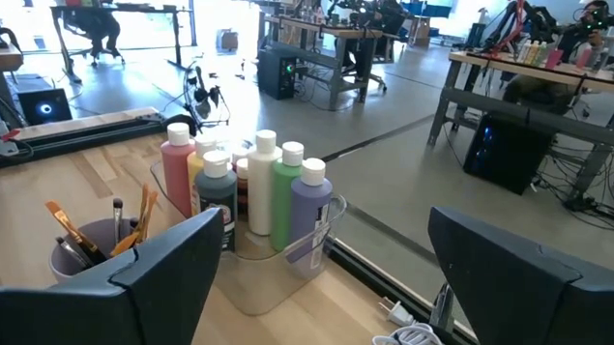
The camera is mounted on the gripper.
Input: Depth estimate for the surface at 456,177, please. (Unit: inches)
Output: 98.5 in
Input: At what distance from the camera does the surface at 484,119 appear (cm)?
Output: 239.1 cm
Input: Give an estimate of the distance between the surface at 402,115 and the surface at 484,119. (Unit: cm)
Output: 126.2 cm
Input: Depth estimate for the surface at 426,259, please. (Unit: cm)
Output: 168.9 cm
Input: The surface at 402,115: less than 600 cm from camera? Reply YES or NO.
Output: YES
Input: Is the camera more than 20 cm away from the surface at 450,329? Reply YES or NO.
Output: YES
